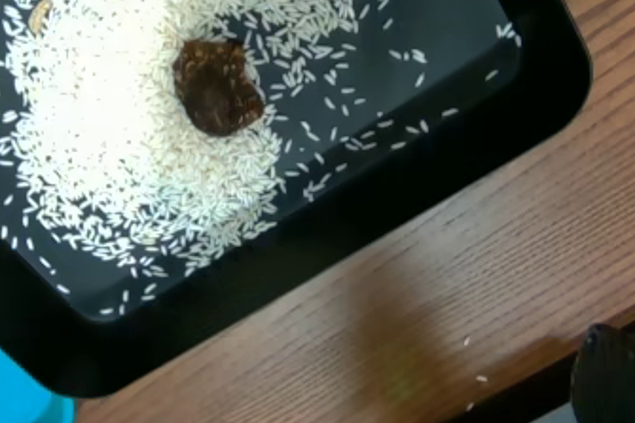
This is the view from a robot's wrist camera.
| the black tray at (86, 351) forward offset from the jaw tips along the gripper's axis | 15.7 cm |
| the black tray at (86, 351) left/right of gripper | Left |
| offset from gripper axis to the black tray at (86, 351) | 9.5 cm to the left, then 15.3 cm down |
